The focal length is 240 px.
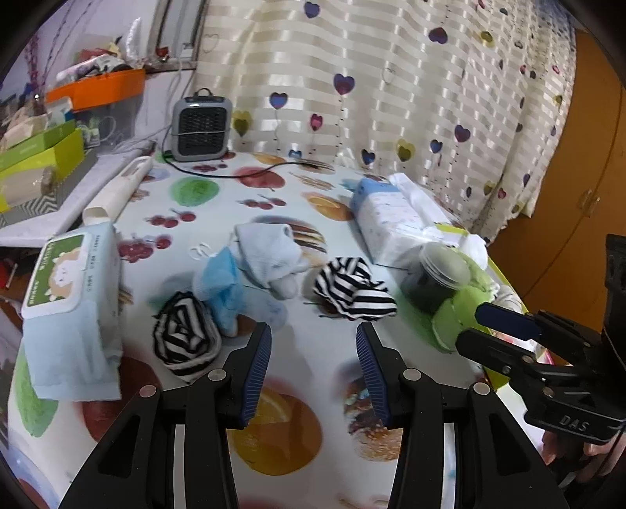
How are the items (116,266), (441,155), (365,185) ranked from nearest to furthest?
(116,266) → (365,185) → (441,155)

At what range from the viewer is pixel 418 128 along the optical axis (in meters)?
0.614

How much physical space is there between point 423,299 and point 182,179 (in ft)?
1.356

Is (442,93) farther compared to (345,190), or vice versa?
(442,93)

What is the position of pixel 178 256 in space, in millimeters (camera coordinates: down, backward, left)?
(-11, -235, 146)

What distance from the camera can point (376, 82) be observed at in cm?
49.9

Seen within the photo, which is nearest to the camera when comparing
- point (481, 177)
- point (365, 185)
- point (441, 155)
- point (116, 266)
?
point (116, 266)

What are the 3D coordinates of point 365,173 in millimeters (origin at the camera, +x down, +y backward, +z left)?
(-234, -569, -135)

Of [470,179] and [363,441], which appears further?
[470,179]

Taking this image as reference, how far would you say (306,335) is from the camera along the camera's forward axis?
21.0cm

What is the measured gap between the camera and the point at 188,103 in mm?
322

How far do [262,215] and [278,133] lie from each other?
1.181 feet

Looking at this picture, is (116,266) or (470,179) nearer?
(116,266)

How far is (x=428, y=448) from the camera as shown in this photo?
4.4 cm

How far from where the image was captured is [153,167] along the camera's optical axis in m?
0.371

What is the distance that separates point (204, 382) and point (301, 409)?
0.114 metres

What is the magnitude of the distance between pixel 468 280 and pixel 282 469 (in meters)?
0.261

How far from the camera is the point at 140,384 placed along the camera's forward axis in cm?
13.4

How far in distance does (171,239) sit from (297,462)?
10.32 inches

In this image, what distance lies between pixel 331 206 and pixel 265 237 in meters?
0.199

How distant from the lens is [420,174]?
718mm

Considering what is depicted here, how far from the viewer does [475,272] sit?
271mm

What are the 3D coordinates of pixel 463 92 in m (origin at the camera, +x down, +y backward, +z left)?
(-0.580, -0.530, -0.508)
